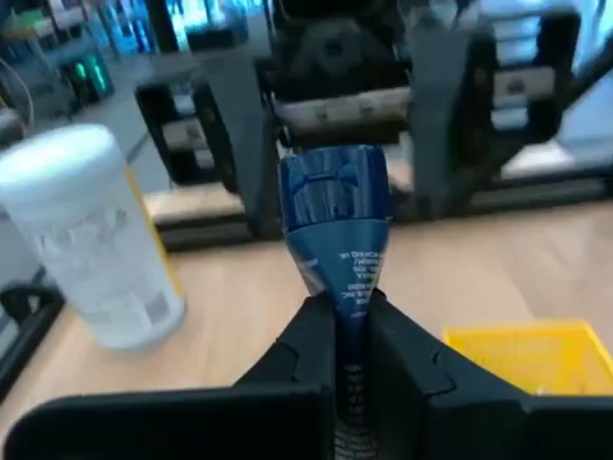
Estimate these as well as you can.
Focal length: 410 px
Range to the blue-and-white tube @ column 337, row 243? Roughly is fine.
roughly 4 inches
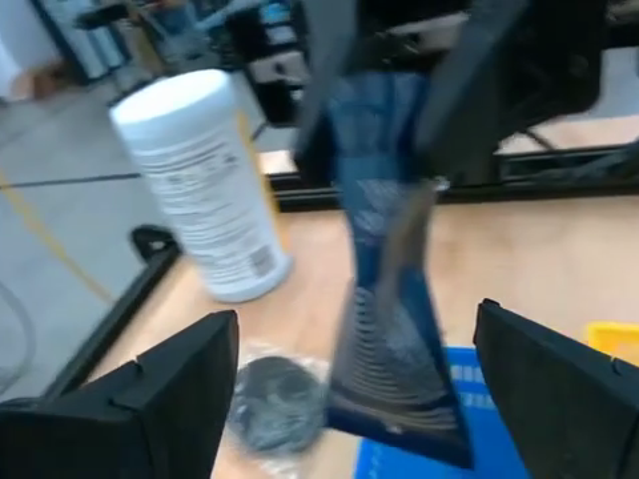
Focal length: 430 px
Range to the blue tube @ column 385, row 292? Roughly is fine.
roughly 4 inches
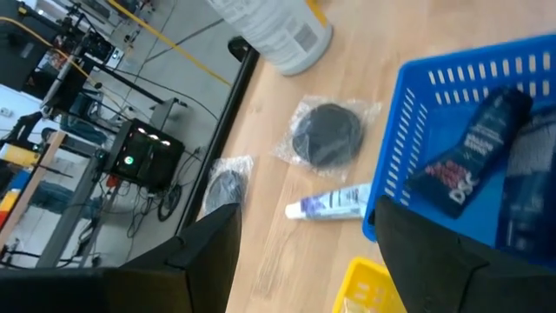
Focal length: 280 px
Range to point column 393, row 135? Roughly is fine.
roughly 9 inches
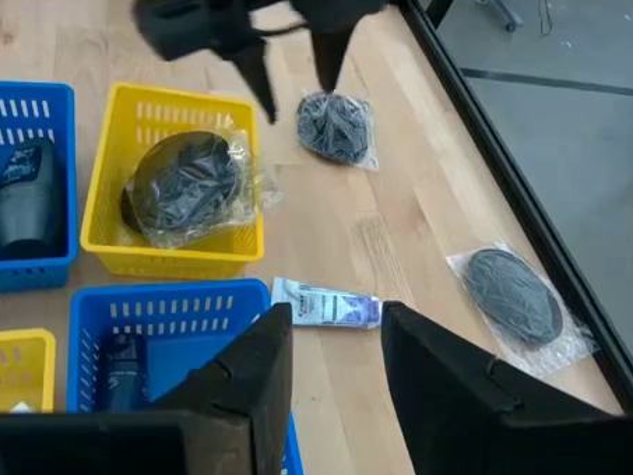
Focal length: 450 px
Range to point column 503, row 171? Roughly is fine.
roughly 20 inches
